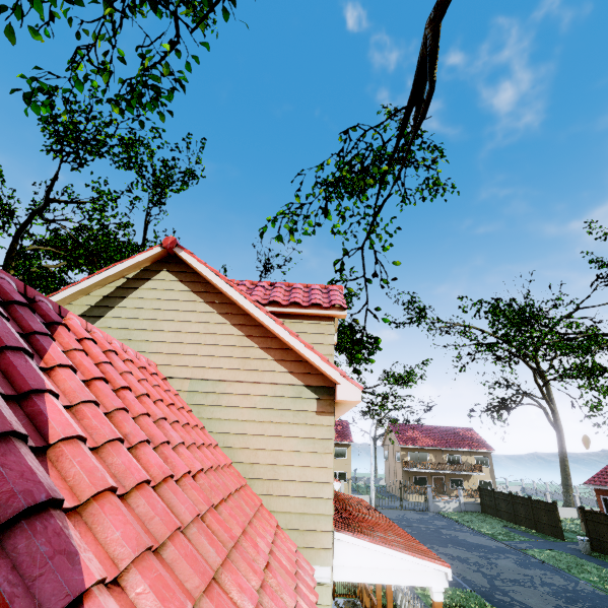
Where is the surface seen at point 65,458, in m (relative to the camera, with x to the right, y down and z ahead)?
(-1.47, 0.95, 2.00)

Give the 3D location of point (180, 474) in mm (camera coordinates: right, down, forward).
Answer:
(-1304, 1802, 3422)

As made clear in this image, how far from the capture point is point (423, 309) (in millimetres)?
46459

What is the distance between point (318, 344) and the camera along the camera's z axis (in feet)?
24.9

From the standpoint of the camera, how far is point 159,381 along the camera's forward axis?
5927 millimetres

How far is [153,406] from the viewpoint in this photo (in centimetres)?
432

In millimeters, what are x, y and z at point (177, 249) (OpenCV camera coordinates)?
(-3005, -1288, 7695)

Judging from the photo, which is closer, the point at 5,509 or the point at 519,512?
the point at 5,509

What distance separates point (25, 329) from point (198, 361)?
4136 millimetres

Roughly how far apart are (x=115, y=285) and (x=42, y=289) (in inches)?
553

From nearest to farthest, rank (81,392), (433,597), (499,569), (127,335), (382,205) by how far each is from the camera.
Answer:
(81,392) < (433,597) < (127,335) < (382,205) < (499,569)

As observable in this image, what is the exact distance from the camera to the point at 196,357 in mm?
6923

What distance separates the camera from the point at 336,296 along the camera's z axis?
322 inches

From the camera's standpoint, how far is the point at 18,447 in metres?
1.67

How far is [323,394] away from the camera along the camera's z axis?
21.9 feet

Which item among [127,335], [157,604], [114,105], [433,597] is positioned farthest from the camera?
[114,105]

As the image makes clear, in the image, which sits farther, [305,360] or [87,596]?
[305,360]

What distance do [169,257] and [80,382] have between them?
5517 millimetres

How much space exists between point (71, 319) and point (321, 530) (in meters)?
5.25

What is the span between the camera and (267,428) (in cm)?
638

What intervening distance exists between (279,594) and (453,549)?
23.9m

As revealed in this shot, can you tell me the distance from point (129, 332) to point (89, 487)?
5791 mm
